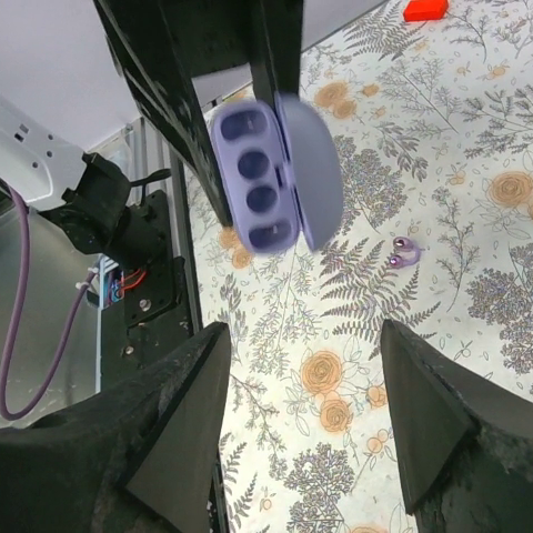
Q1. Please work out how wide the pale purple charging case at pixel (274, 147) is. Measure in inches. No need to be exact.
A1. 2 in

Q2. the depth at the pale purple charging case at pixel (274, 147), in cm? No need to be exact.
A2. 19 cm

